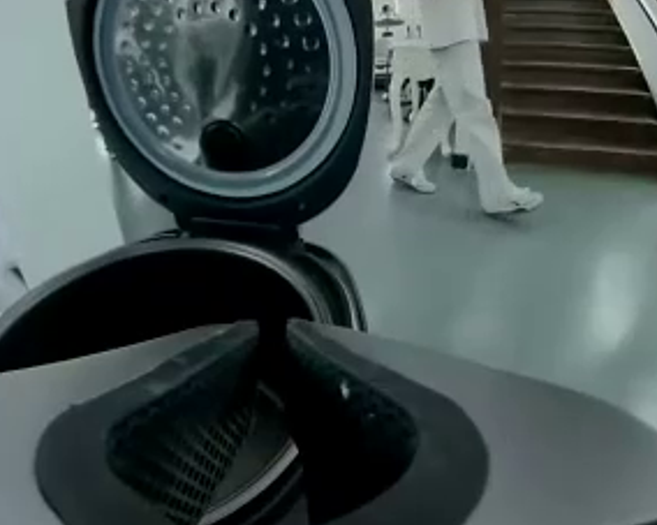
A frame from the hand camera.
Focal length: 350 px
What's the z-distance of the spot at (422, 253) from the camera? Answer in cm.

approximately 160.9 centimetres

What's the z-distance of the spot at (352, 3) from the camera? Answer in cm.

approximately 16.9 centimetres

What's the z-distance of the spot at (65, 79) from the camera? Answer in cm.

approximately 58.3 centimetres

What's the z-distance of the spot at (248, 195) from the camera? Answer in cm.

approximately 28.6 centimetres

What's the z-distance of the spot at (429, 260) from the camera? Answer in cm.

approximately 157.6 centimetres

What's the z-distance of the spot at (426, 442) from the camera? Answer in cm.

approximately 6.5 centimetres

